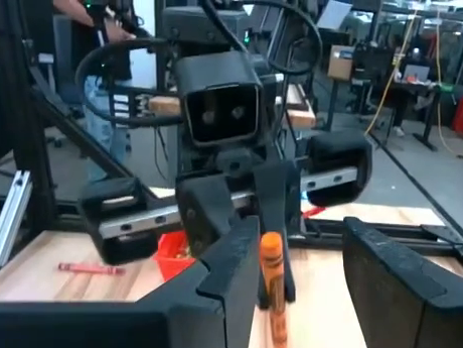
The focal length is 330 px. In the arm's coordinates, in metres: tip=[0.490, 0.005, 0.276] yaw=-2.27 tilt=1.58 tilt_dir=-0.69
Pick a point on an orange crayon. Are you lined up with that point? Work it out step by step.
Orange crayon: pixel (271, 251)
Where the gripper would land, going straight down: below the picture
Gap right in the picture ≈ -0.011 m
Gap up in the picture ≈ 0.014 m
Picture right, in the arm's axes = (cos(yaw), sin(yaw)) = (cos(-2.27), sin(-2.27)) = (-0.644, -0.765)
Picture up, in the arm's axes = (-sin(yaw), cos(yaw)) = (0.765, -0.644)
Move = gap right × picture right + gap up × picture up = -0.011 × (-0.644, -0.765) + 0.014 × (0.765, -0.644) = (0.018, -0.001) m
Target = tip + move = (0.490, 0.005) + (0.018, -0.001) = (0.508, 0.004) m
Length of the move = √(0.018² + (-0.001)²) = 0.018 m
Lined up (within 0.02 m)? 0.018 < 0.02, so yes
